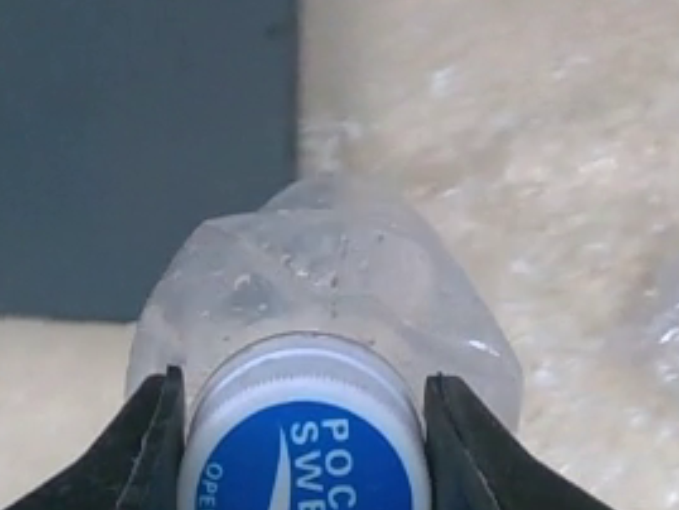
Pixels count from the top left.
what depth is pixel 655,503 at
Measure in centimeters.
41.5 cm

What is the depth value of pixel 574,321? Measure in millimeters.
415 mm

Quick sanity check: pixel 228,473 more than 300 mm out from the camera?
no

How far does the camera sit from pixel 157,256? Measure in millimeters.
378 mm

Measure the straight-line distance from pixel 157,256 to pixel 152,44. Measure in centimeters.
7.3 cm

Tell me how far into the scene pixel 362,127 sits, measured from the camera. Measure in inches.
16.4 in

